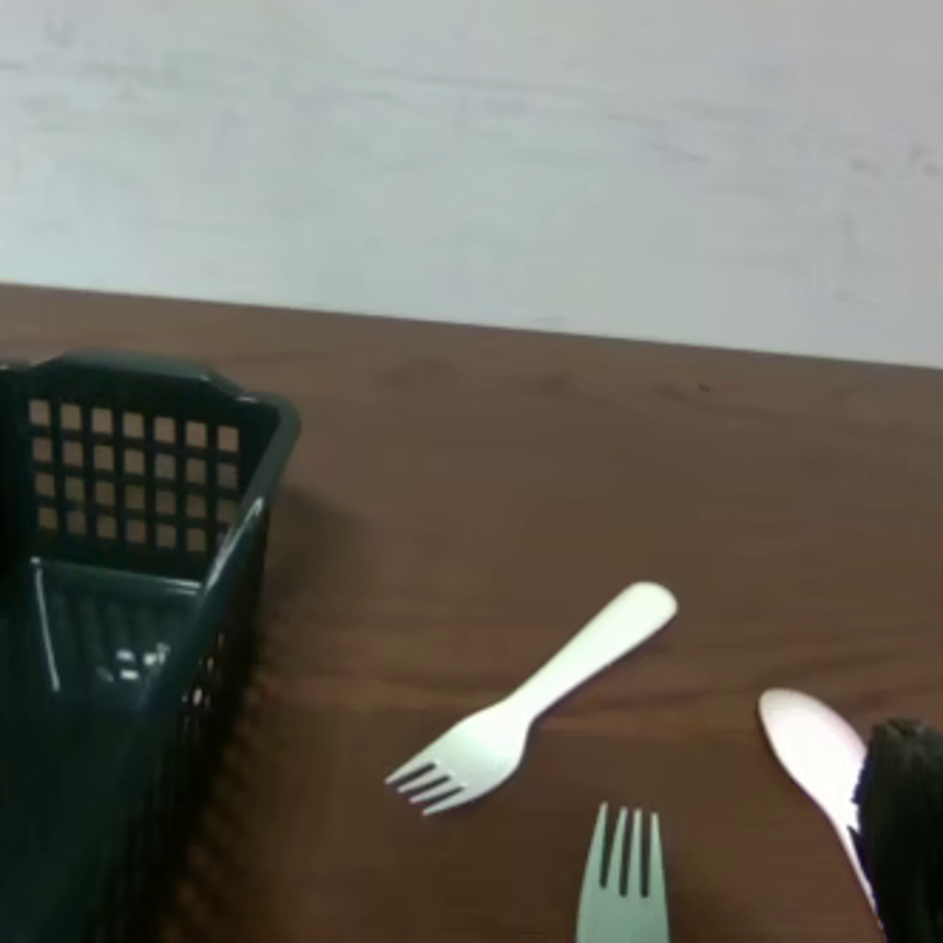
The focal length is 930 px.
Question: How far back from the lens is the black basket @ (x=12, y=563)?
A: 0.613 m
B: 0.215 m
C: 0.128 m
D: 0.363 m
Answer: D

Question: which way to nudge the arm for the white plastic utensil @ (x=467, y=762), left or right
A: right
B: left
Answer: A

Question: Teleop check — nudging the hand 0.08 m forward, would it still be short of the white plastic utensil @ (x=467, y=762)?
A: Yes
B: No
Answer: A

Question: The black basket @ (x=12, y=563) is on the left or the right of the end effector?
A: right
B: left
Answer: B

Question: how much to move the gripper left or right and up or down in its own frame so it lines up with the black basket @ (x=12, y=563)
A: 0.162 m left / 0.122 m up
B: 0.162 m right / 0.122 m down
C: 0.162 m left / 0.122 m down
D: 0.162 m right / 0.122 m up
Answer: C

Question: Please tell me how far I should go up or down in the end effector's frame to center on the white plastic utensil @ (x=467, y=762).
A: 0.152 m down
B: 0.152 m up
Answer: A

